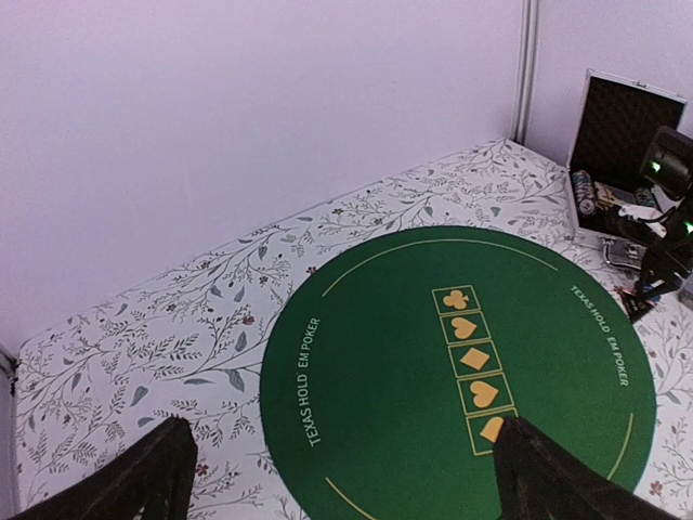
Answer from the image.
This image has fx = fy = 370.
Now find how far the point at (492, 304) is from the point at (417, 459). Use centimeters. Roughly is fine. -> roughly 22 centimeters
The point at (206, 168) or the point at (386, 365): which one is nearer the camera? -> the point at (386, 365)
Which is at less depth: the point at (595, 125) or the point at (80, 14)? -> the point at (80, 14)
